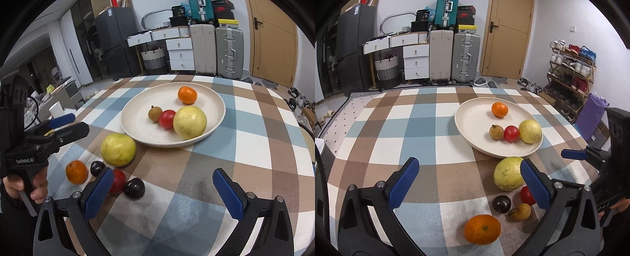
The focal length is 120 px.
Estimate depth: the dark plum located at x=97, y=167.
16.4 cm
Can you tell how far point x=143, y=36 is from the camera?
157.4 cm
Can you tell how far the large yellow-green fruit located at x=118, y=150 is from the camera?
15.6 cm
is the red fruit located at x=117, y=181 nearer to camera compared to the cream plate located at x=138, y=122
yes
